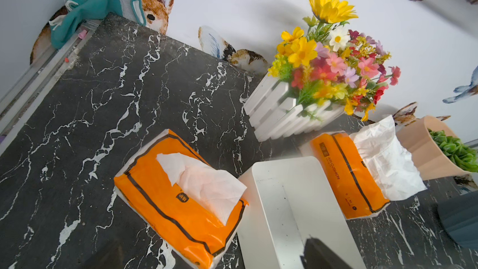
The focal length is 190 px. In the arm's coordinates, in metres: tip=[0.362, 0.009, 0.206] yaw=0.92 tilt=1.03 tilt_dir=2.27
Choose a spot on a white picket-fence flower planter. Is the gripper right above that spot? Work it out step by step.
White picket-fence flower planter: at (282, 117)
Where the gripper would land: (164, 255)
Gap right in the picture ≈ 0.166 m
Gap up in the picture ≈ 0.197 m
Picture right, in the arm's axes = (cos(yaw), sin(yaw)) = (cos(0.92), sin(0.92)) = (0.606, 0.796)
Picture up, in the arm's axes = (-sin(yaw), cos(yaw)) = (-0.796, 0.606)
Move = gap right * picture right + gap up * picture up = 0.166 * (0.606, 0.796) + 0.197 * (-0.796, 0.606) = (-0.056, 0.252) m
Target = tip + move = (0.362, 0.009) + (-0.056, 0.252) = (0.306, 0.261) m
Length of the move = sqrt((-0.056)^2 + 0.252^2) = 0.258 m
Lined up (within 0.02 m)? 0.258 >= 0.02, so no
